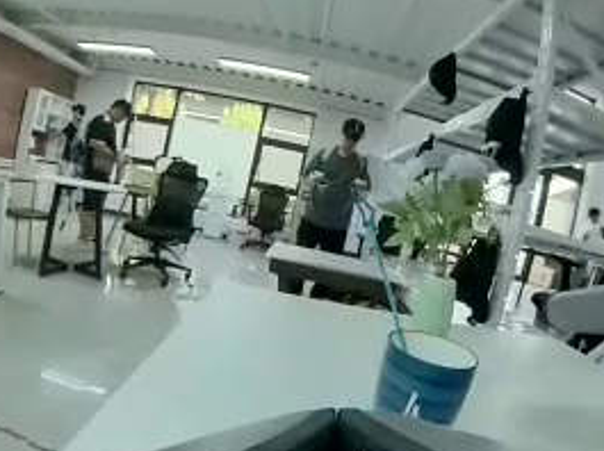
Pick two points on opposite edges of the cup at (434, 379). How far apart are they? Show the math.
Physical size ≈ 7.5 cm
Edges: (382, 367), (469, 387)
Apparent size = √((469 - 382)² + (387 - 367)²) = 89 px
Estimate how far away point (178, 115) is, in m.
4.748
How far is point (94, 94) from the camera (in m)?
4.811
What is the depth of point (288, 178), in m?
4.853
